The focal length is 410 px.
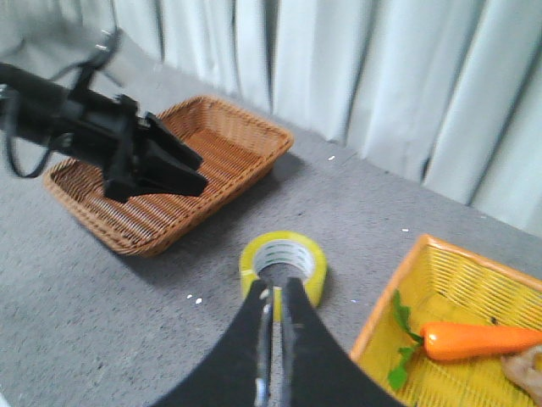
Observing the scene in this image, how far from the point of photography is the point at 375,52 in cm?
65.6

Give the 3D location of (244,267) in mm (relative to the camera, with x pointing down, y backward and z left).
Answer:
(92, -523, 38)

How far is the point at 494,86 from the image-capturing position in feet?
1.787

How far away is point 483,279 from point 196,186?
1.178 feet

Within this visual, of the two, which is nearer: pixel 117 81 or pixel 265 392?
pixel 265 392

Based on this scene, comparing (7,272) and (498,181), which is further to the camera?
(498,181)

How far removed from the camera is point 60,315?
522 mm

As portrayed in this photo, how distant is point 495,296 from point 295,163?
0.380 meters

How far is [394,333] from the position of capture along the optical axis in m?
0.467

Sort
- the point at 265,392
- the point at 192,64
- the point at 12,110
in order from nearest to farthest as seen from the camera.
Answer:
the point at 265,392, the point at 12,110, the point at 192,64

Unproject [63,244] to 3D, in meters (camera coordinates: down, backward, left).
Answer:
(0.072, -0.605, 0.306)

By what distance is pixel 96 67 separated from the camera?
33.7 cm

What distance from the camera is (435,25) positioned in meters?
0.546

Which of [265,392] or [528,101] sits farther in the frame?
[528,101]

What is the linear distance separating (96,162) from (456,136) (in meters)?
0.490

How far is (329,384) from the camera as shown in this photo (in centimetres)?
6.6

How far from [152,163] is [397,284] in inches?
11.90

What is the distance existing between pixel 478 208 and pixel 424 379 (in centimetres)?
32.6

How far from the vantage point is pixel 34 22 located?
3.959 ft

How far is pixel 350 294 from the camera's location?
21.54 inches

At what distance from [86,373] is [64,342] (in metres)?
0.054

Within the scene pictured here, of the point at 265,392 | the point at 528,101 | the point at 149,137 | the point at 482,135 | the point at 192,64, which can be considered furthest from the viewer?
the point at 192,64

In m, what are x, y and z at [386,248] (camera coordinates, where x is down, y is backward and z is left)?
(0.078, -0.606, -0.164)
